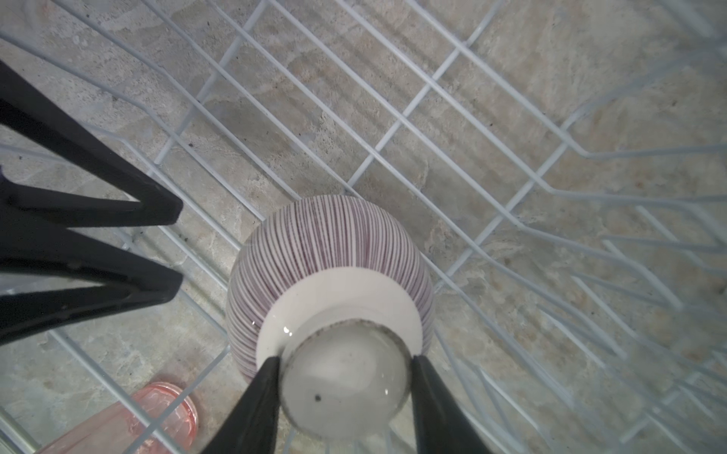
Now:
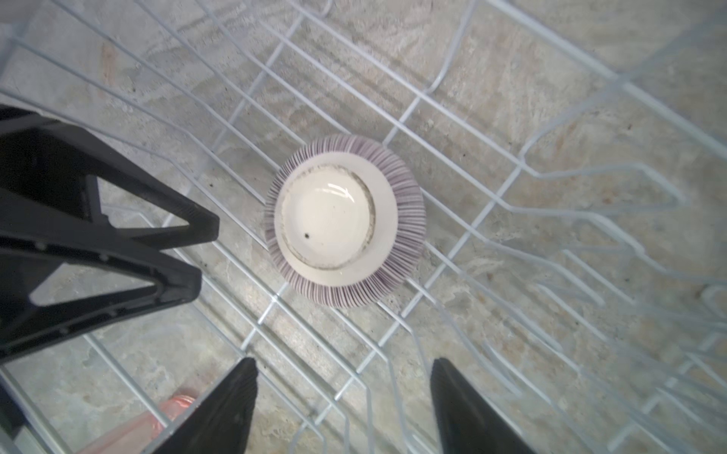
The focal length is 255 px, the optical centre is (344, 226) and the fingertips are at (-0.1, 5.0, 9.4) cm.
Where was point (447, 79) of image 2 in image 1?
[484, 31]
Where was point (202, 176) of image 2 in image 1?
[181, 132]
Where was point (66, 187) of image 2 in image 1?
out of view
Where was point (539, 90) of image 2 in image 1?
[581, 53]
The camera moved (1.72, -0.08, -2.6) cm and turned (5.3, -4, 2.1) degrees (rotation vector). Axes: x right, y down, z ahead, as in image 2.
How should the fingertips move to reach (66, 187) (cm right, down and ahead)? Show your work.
In image 1: out of view, so can't triangulate
Depth ≈ 12.1 cm
Right of the camera = (x - centre x) * depth / focal length = (66 - 344) * 12.1 / 255 = -13.2 cm
Down from the camera = (y - centre y) * depth / focal length = (187 - 226) * 12.1 / 255 = -1.9 cm
Offset = (right, down, depth) - fingertips = (-13.2, -1.9, 12.1) - (-0.1, 5.0, 9.4) = (-13.1, -6.9, 2.7) cm
Would the fingertips close on that exact spot? no
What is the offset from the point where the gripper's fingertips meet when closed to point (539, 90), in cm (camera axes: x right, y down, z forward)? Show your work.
In image 1: (581, 53)
Lens distortion: small
With the camera's turn undone = (581, 53) rotated by (-5.3, 4, -2.1) degrees = (594, 67)
Parallax in x = 594 - 539 = 55 px
Pixels from centre = 594 - 344 = 250 px
Depth = (focal length * move right - pixels from centre * move ahead) / parallax = (255 * 1.72 - 250 * (-2.6)) / 55 = (438.6 - (-650)) / 55 = 1088.6 / 55 = 19.8 cm
Right of the camera ≈ 15.2 cm
Down from the camera ≈ -9.9 cm
Offset = (right, down, depth) - fingertips = (15.2, -9.9, 19.8) - (-0.1, 5.0, 9.4) = (15.3, -14.9, 10.4) cm
Would the fingertips close on that exact spot? no
